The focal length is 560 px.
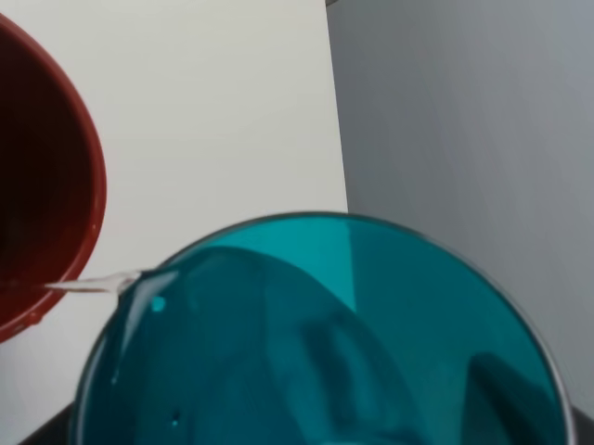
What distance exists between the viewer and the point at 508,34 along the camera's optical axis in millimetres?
408

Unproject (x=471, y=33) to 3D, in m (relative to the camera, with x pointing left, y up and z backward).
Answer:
(-0.128, 0.141, -0.424)

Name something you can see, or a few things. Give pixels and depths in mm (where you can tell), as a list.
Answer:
- teal cup [316,344]
- red cup [42,185]: 167 mm

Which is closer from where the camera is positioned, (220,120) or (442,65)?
(220,120)

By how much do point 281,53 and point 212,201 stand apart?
10.9 centimetres

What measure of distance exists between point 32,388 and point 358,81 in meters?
0.360

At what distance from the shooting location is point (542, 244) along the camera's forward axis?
411mm

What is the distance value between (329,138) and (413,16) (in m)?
0.153

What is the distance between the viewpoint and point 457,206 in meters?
0.445

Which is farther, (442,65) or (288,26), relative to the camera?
(442,65)

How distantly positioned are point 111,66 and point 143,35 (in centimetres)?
2.5

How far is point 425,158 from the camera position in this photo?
0.457 m

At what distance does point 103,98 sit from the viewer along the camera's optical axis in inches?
10.04

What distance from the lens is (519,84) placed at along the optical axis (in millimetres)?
406

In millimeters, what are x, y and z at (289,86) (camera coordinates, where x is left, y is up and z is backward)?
(6, 84, -345)

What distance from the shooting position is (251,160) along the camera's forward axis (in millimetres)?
317

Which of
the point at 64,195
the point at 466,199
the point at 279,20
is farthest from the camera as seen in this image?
the point at 466,199

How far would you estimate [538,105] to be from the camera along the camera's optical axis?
1.311 feet
